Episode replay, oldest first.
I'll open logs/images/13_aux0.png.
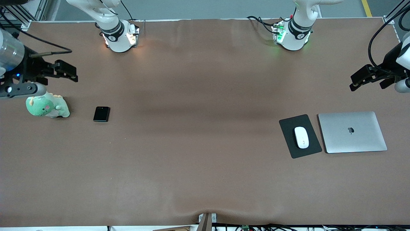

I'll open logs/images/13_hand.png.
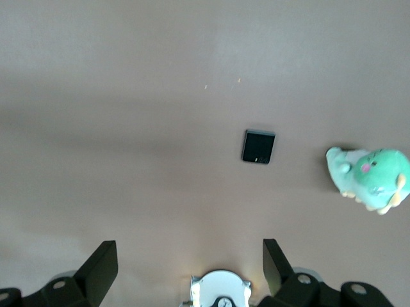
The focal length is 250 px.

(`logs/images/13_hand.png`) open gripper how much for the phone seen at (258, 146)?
roughly 7.6 centimetres

